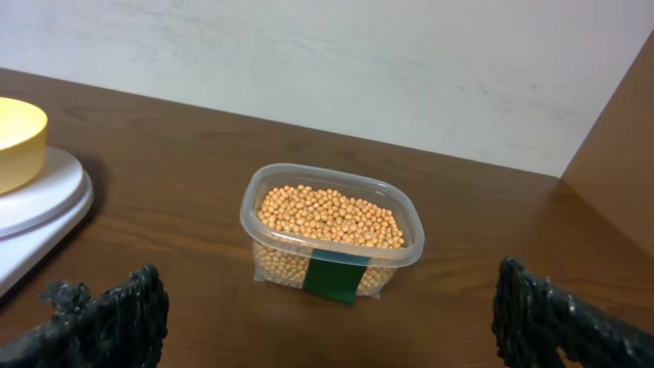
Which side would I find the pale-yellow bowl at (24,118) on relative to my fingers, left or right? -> left
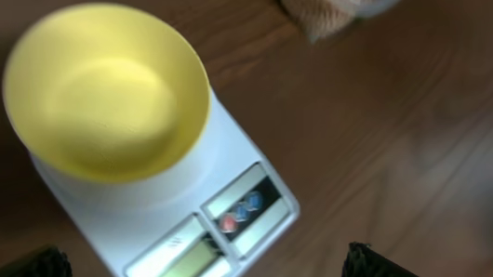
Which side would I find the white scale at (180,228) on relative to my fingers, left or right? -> left
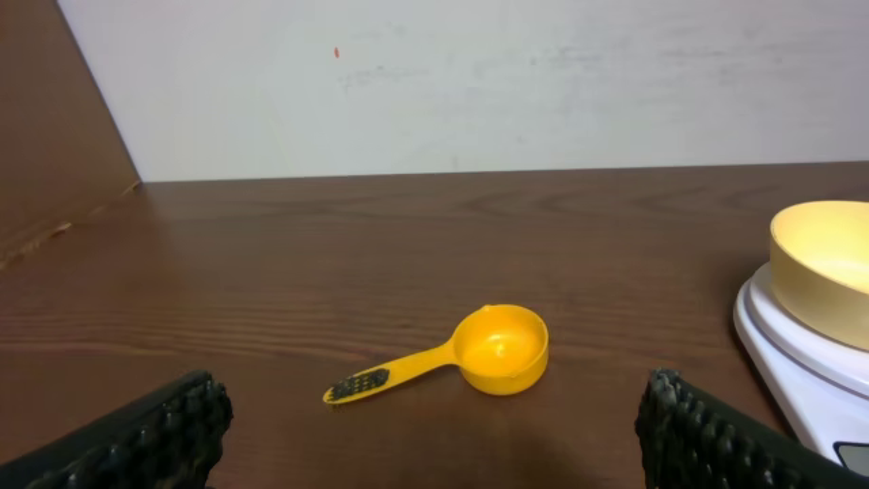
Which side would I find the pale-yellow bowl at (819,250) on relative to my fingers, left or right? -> right
